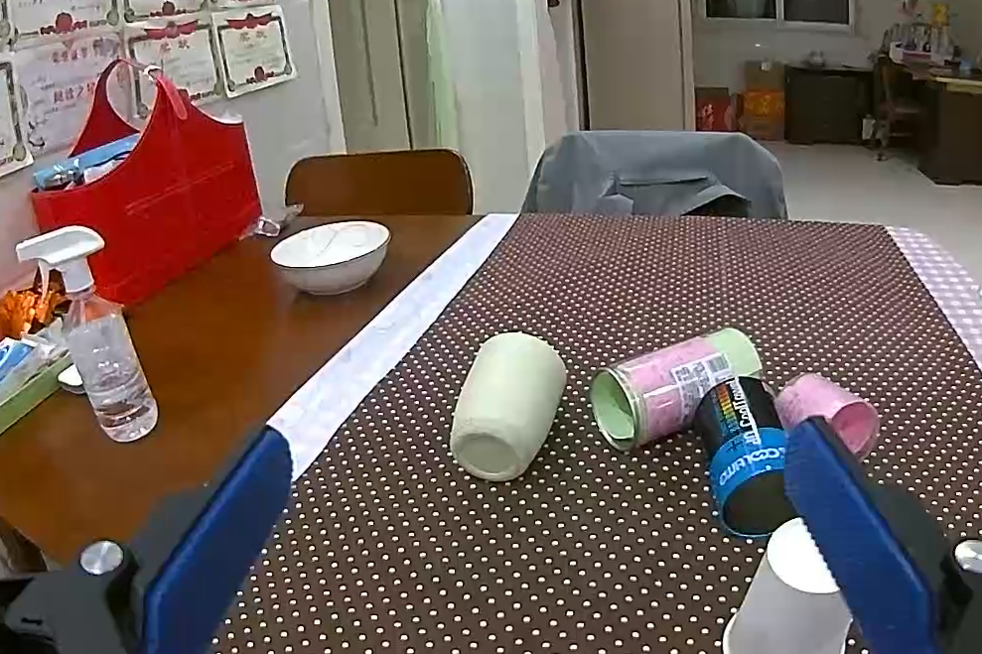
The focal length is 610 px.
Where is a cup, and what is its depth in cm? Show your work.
Pixel: (504, 413)
Edges: (462, 390), (551, 423)
Apparent size = √((551 - 462)² + (423 - 390)²) = 95 px
Physical size ≈ 7.1 cm
Depth = focal length × physical size / apparent size = 610 × 7.1 / 95 = 45.6 cm
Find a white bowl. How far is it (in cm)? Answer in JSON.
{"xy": [350, 265], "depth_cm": 76.1}
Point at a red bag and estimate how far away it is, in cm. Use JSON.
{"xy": [184, 194], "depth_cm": 89.3}
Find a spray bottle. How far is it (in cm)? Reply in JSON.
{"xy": [101, 350], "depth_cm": 46.8}
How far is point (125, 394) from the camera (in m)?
0.49
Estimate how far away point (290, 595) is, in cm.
33.3
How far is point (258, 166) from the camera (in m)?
1.40
